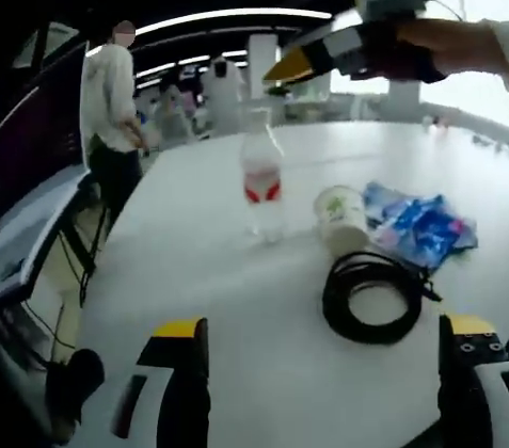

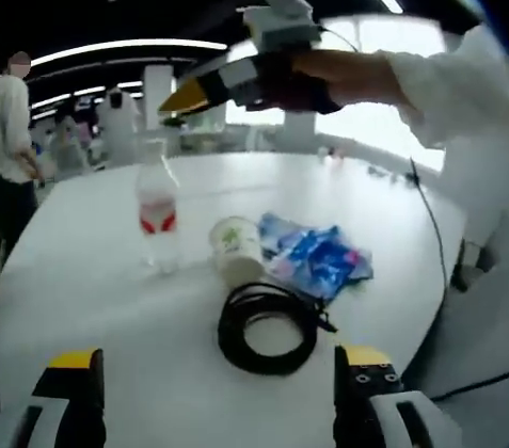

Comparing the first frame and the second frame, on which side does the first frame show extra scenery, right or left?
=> left
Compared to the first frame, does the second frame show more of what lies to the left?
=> no
